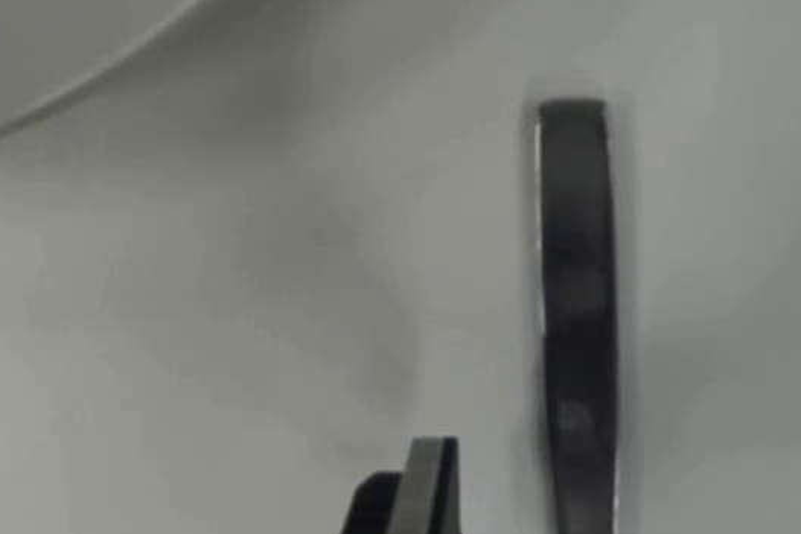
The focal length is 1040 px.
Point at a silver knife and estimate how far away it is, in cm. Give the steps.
Position in the image: (570, 119)
Edge pixels: (543, 387), (616, 385)
Size in the image = sqrt((616 - 543)**2 + (387 - 385)**2) = 73 px
Real size ~ 1.1 cm
Distance from the camera = focal length * real size / size in the image = 1040 * 1.1 / 73 = 15.7 cm
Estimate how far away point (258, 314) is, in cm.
16.4
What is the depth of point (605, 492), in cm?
16.6
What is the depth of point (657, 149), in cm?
14.5
